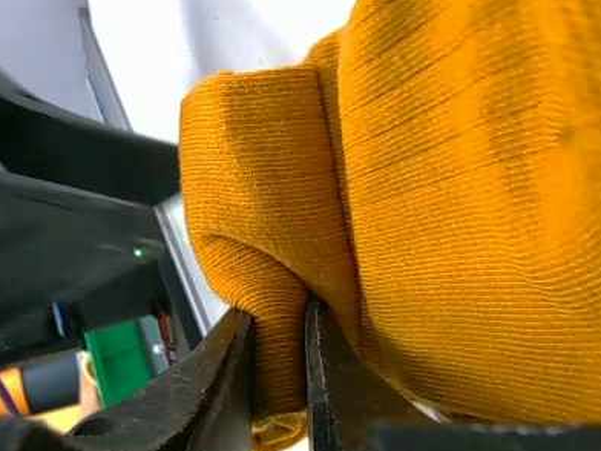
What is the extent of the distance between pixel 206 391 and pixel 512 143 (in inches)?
2.18

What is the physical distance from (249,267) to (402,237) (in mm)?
37

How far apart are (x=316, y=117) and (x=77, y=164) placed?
0.450ft

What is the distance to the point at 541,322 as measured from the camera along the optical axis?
0.082m

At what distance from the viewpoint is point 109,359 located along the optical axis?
0.754 meters

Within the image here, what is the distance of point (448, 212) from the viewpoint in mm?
94

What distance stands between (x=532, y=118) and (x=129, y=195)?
182 mm

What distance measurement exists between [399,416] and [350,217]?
0.172 ft

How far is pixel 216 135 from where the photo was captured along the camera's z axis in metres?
0.125

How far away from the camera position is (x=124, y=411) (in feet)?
0.258

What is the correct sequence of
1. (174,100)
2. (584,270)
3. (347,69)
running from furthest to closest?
(174,100) > (347,69) > (584,270)

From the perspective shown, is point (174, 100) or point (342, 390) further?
point (174, 100)

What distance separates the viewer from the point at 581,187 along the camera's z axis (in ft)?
0.230

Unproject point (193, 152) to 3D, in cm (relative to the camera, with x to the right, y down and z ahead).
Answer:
(-2.3, -1.6, 13.3)

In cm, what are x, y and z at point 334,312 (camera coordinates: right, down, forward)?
(0.7, 1.9, 13.0)

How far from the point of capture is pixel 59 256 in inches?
6.79

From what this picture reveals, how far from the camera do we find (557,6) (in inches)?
2.50

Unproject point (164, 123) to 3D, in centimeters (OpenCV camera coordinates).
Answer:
(-7.7, -5.8, 34.6)

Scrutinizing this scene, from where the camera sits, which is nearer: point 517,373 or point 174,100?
point 517,373

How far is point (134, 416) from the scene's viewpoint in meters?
0.077

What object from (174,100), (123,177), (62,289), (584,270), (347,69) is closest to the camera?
(584,270)
